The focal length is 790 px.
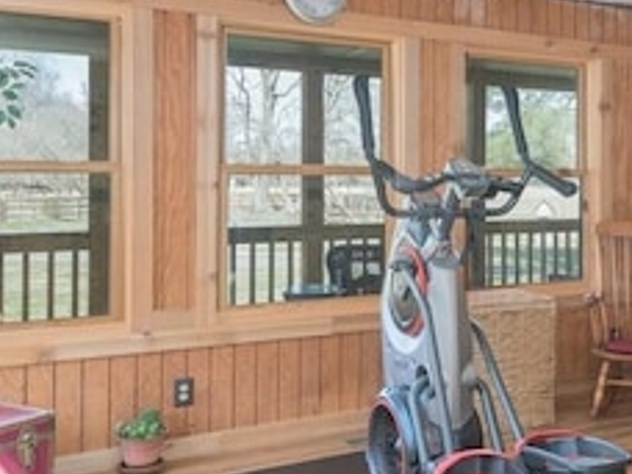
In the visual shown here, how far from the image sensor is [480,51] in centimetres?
454

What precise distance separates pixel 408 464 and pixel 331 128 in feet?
6.79

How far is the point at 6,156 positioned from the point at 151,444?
145 centimetres

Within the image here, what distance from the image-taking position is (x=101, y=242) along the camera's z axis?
4065mm

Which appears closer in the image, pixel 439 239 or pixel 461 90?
pixel 439 239

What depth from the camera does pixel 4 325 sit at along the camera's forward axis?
3.93 m

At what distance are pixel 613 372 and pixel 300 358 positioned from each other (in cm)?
197

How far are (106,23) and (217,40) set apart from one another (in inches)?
19.9

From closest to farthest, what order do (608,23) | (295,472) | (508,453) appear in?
1. (508,453)
2. (295,472)
3. (608,23)

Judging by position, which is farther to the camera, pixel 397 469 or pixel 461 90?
pixel 461 90

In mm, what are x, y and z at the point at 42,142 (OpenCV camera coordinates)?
(-1203, -454, 3936)

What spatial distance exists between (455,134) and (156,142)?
1.64 meters

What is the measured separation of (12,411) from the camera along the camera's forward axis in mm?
3512

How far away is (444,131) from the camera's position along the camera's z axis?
4.46 m

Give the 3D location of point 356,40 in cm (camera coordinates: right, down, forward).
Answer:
(24, -110, 432)

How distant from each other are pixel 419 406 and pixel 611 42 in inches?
123

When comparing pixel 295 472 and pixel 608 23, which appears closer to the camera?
pixel 295 472

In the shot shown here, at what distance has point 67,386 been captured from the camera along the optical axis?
156 inches

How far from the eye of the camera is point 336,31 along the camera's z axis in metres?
4.24

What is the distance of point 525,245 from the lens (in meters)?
4.99

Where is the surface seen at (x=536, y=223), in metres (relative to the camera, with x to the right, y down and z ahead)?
(1.46, -0.09, 4.98)

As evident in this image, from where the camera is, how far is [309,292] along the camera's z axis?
4.44m

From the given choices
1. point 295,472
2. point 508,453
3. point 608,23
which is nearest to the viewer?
point 508,453
